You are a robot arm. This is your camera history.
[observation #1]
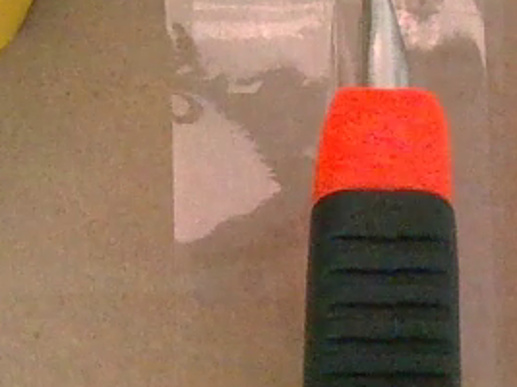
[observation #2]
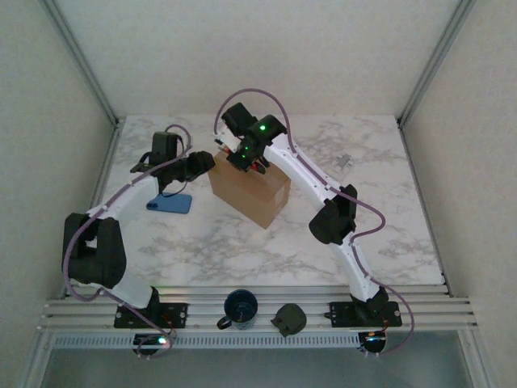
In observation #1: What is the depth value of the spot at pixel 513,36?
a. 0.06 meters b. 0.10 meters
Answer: b
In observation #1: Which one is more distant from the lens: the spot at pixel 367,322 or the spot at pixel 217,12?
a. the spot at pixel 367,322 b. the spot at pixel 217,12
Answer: b
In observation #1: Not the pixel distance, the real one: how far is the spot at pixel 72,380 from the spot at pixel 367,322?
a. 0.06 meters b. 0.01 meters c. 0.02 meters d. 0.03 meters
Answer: a
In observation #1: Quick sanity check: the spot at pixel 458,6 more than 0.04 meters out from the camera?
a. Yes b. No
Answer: a
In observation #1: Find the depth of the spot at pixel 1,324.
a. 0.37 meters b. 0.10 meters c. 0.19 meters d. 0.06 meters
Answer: b
